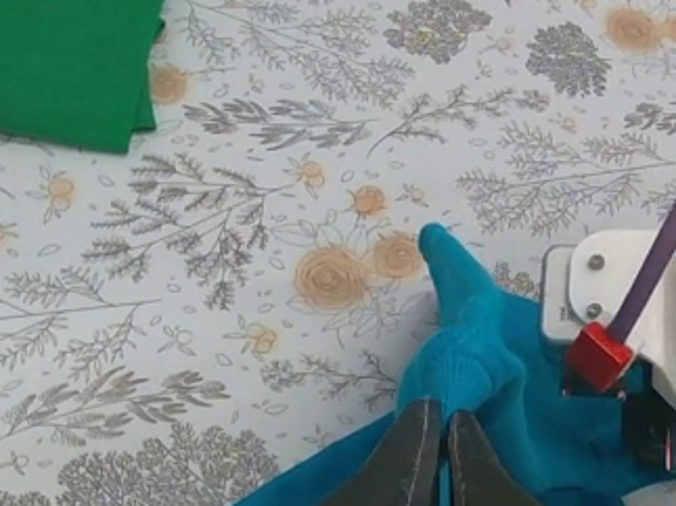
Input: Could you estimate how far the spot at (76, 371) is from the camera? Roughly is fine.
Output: It's 43 cm away.
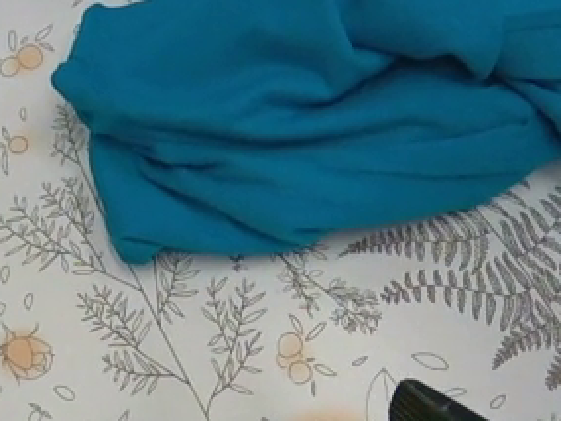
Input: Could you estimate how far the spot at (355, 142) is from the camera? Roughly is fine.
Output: It's 27 cm away.
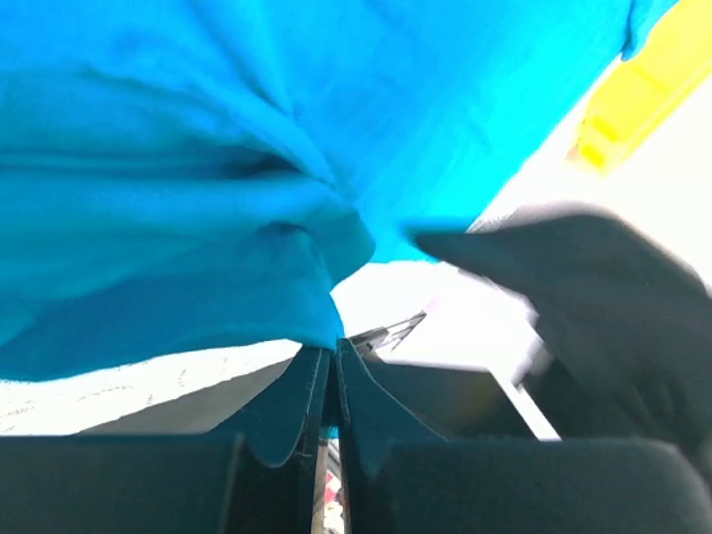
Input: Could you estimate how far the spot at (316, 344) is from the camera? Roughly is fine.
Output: It's 13 cm away.
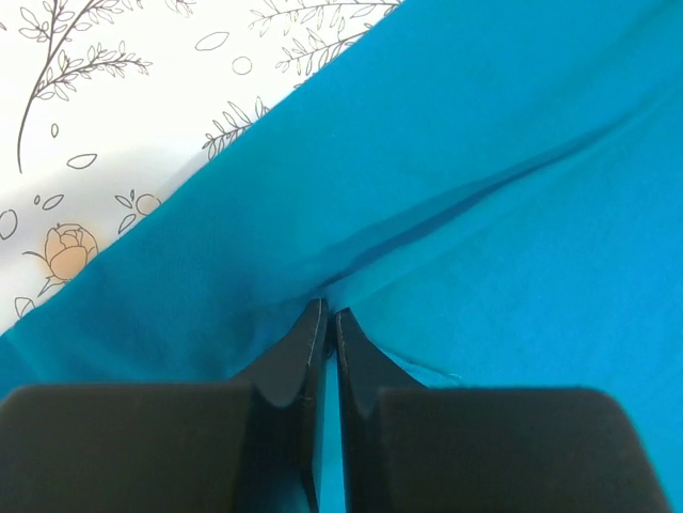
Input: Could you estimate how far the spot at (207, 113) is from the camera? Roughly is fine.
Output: It's 14 cm away.
